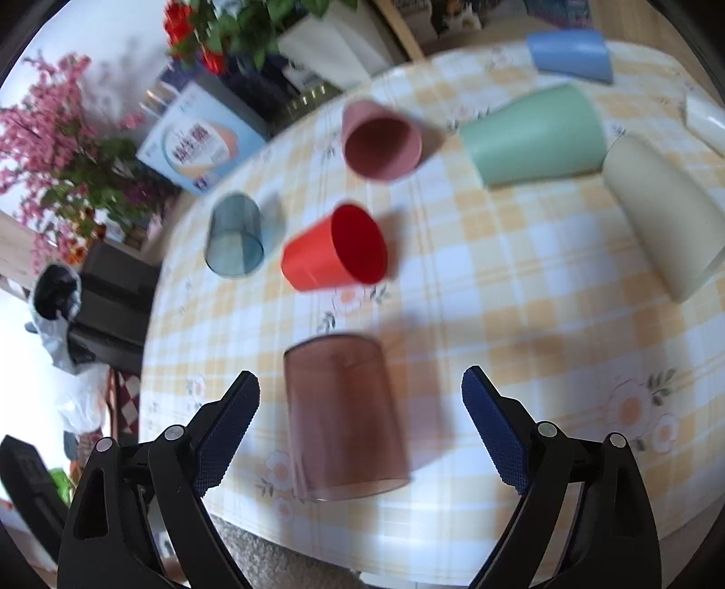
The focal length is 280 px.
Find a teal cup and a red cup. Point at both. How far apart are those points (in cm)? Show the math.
Teal cup: at (549, 133), depth ≈ 12.7 cm
Red cup: at (343, 250), depth ≈ 19.3 cm
Gap in the image plane ≈ 15.6 cm
Depth gap = 19.3 - 12.7 = 6.6 cm
Distance = √(gap in the image plane² + depth gap²) = √(15.6² + 6.6²) = 16.9 cm
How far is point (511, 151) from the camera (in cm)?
15.0
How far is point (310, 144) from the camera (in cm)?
36.8
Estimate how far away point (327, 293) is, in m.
0.246
